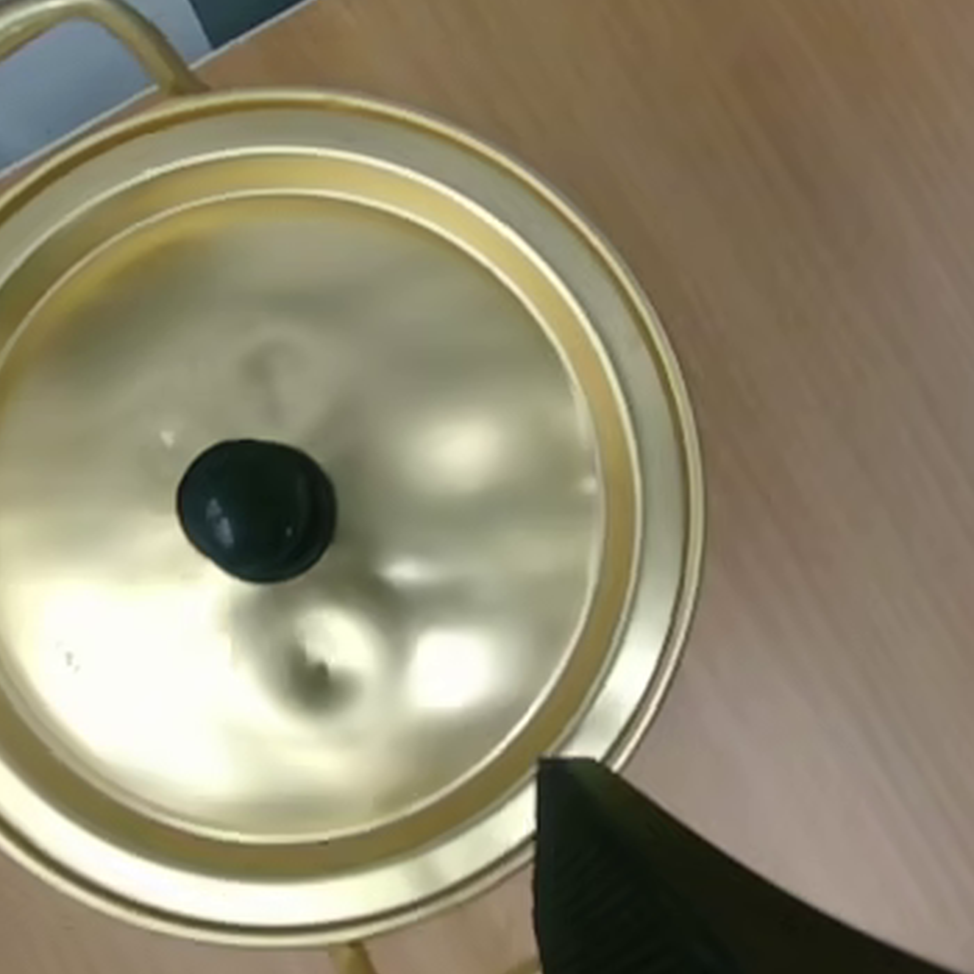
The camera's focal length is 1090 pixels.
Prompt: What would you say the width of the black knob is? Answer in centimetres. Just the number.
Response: 3.0

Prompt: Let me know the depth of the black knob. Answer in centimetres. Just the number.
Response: 18.8

